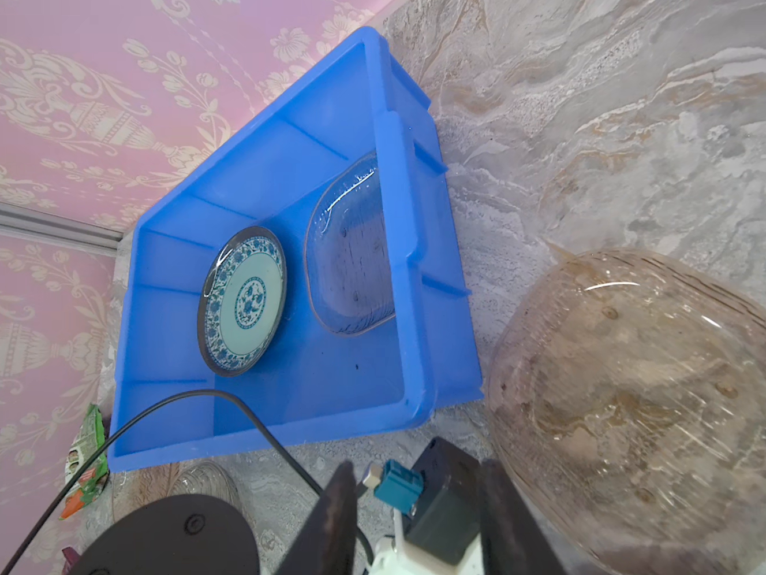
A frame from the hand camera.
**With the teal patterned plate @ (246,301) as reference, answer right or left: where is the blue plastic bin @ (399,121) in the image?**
right

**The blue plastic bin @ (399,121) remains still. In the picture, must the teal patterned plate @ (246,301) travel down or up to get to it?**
up

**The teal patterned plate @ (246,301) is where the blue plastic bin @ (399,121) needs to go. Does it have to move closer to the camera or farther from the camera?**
farther

